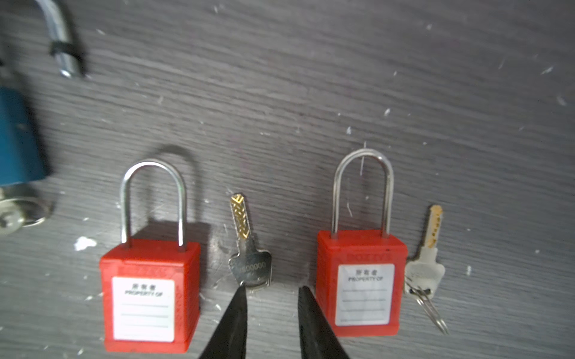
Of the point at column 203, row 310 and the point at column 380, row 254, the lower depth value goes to the point at column 380, row 254.
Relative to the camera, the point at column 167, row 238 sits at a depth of 4.3 inches.
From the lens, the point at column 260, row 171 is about 4.2 inches away.
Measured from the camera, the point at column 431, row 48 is 4.0 inches away.
